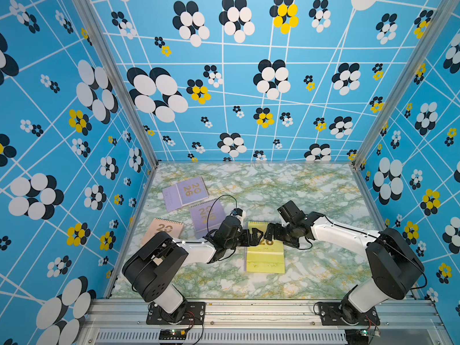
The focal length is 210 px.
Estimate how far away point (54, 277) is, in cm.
62.2
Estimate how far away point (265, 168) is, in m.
1.216
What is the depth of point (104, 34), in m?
0.772
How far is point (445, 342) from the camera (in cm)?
70.8
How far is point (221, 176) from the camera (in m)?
1.166
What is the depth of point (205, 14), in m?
0.736
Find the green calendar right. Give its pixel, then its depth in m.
(268, 256), 0.871 m
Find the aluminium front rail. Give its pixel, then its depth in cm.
(227, 321), 74.5 cm
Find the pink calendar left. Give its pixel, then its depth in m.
(174, 228), 0.958 m
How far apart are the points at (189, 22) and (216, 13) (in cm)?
10.2
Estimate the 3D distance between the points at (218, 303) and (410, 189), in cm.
89.6
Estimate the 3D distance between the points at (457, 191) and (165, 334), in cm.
108.2
